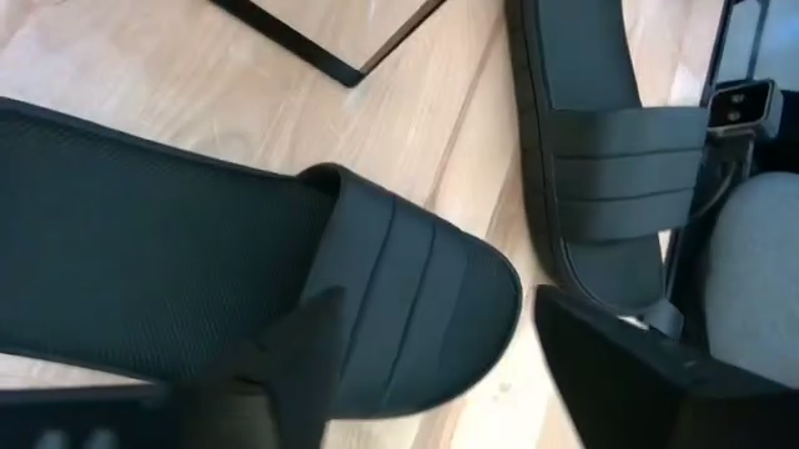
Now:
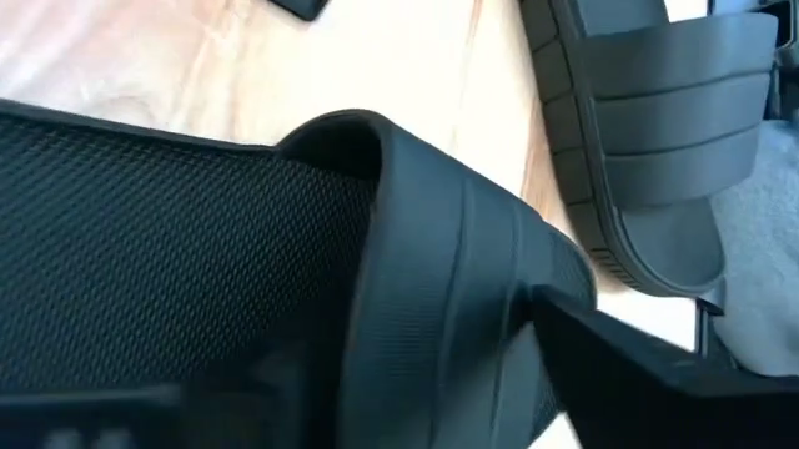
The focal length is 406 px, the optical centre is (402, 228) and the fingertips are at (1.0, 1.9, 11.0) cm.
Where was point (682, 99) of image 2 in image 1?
[619, 164]
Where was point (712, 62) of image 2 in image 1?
[642, 141]
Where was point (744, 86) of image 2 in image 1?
[673, 159]
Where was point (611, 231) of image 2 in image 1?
[558, 256]
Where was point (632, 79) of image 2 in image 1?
[582, 145]
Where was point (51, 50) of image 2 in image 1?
[202, 103]
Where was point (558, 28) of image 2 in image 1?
[536, 99]
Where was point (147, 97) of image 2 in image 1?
[247, 135]
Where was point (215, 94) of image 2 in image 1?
[283, 136]
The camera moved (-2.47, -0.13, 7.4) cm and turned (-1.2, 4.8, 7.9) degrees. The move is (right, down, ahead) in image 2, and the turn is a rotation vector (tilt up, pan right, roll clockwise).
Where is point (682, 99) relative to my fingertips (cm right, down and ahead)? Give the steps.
Match in image 1: (619, 164)
Lens distortion: small
Corrected for the turn = (619, 164) rotated by (1.2, -4.8, -7.9) degrees = (567, 132)
Shift in x = 567 - 682 = -115 px
Pixels from centre = 567 - 402 = 165 px
Depth = (focal length * move right - pixels from centre * move ahead) / shift = (406 * (-2.47) - 165 * 7.4) / (-115) = (-1002.82 - 1221) / (-115) = -2223.82 / (-115) = 19.3 cm
Right of the camera ~ 13.5 cm
Down from the camera ~ -6.3 cm
From the fingertips = (right, down, depth) - fingertips = (13.5, -6.3, 19.3) - (1.0, 1.9, 11.0) = (12.5, -8.2, 8.3) cm
Between the fingers? no
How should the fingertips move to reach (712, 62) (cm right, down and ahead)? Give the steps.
Match in image 1: (642, 141)
Lens distortion: small
Corrected for the turn = (642, 141) rotated by (1.2, -4.8, -7.9) degrees = (585, 107)
Shift in x = 585 - 712 = -127 px
Pixels from centre = 585 - 402 = 183 px
Depth = (focal length * move right - pixels from centre * move ahead) / shift = (406 * (-2.47) - 183 * 7.4) / (-127) = (-1002.82 - 1354.2) / (-127) = -2357.02 / (-127) = 18.6 cm
Right of the camera ~ 14.4 cm
Down from the camera ~ -7.7 cm
From the fingertips = (right, down, depth) - fingertips = (14.4, -7.7, 18.6) - (1.0, 1.9, 11.0) = (13.4, -9.6, 7.6) cm
Between the fingers? no
